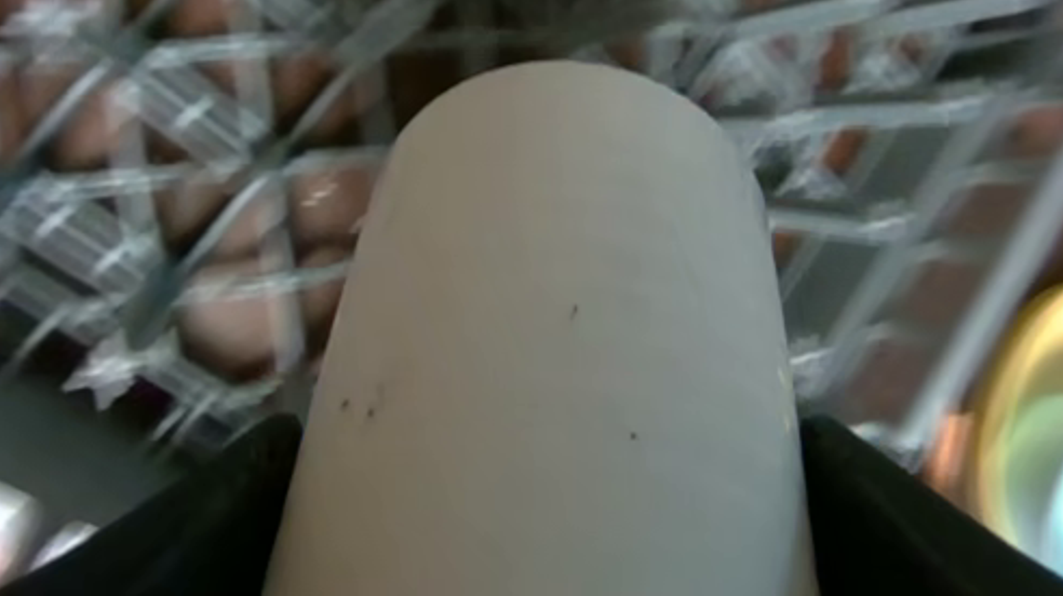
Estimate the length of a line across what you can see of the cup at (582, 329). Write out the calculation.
Physical span ~ 5.9 cm
Edges: (333, 329), (783, 329)
Span in pixels = 783 - 333 = 450 px
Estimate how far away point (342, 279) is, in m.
0.25
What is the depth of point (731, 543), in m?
0.07
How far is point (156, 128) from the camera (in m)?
0.22
